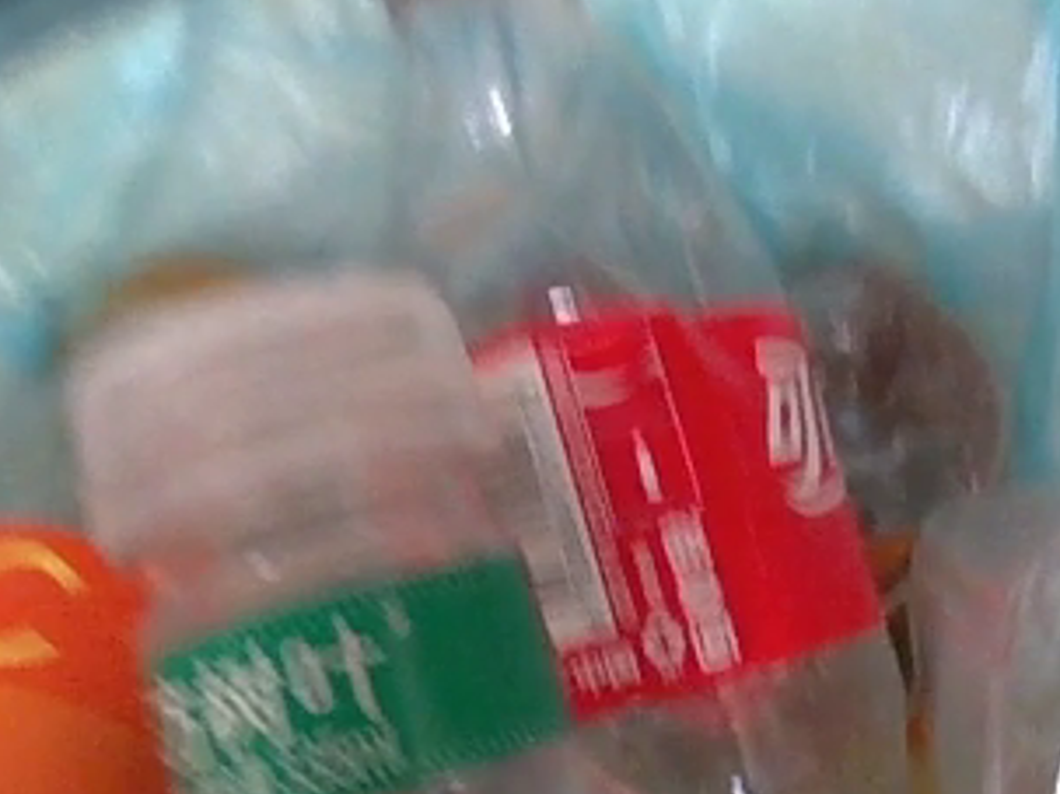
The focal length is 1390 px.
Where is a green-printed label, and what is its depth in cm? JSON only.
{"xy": [330, 704], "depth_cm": 12.5}
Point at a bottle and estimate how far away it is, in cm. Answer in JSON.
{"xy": [673, 494], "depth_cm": 15.8}
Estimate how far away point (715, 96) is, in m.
0.225
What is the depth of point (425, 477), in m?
0.136
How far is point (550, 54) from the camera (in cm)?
19.3
